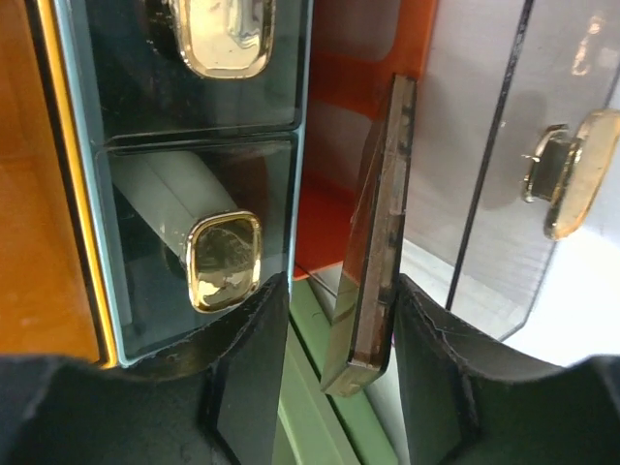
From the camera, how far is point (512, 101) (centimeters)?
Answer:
16.7 cm
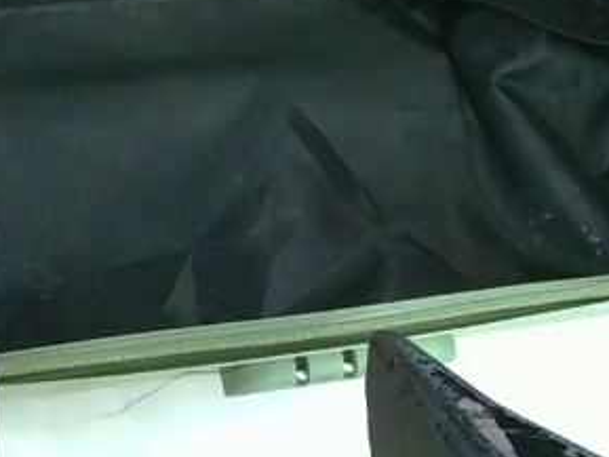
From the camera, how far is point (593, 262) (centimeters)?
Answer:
39.3 cm
